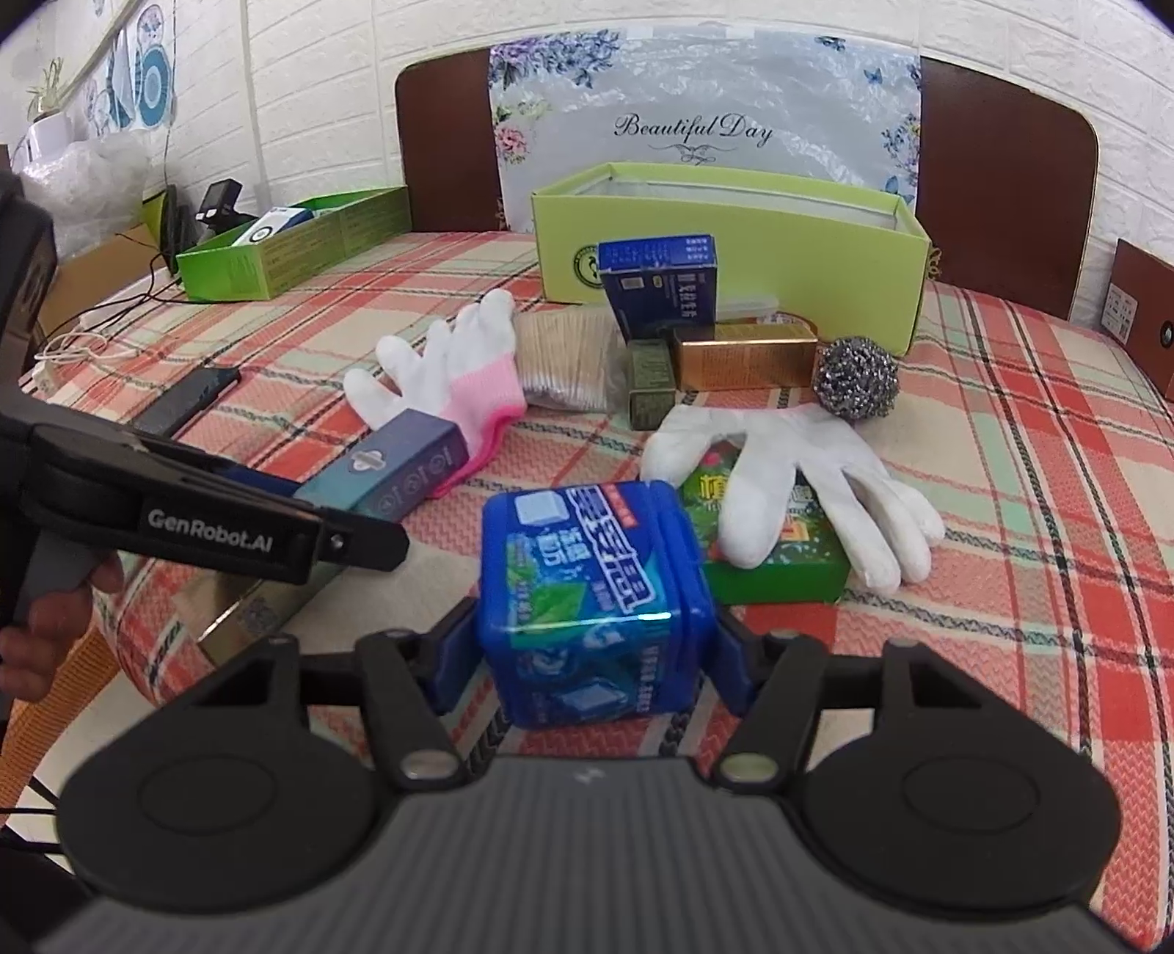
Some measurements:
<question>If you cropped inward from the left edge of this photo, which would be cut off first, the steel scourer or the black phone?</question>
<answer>the black phone</answer>
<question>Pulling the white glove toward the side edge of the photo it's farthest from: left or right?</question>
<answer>left</answer>
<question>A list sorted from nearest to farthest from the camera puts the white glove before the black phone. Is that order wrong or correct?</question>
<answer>correct</answer>
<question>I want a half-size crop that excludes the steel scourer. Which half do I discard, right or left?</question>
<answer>right</answer>
